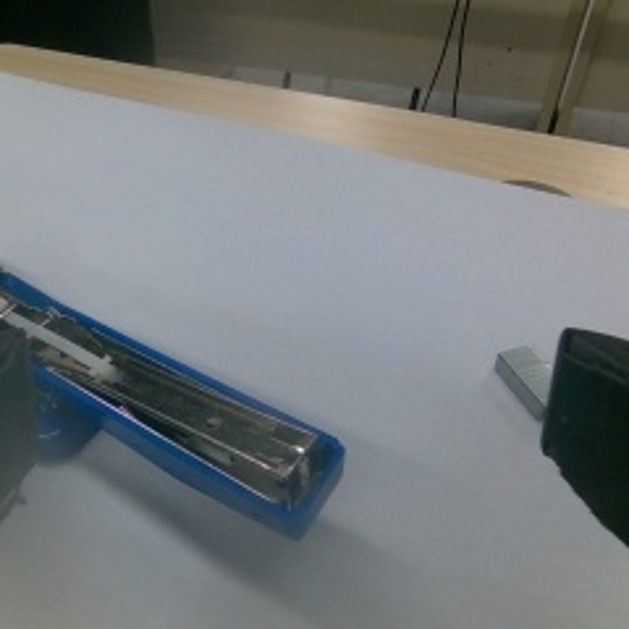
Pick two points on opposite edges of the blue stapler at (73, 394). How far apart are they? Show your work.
Real size ~ 4.5 cm
Endpoints: (43, 454), (108, 328)
Apparent size = sqrt((108 - 43)**2 + (454 - 328)**2) = 142 px
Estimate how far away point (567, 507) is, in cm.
15.6
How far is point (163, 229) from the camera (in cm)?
27.3
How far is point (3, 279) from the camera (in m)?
0.241
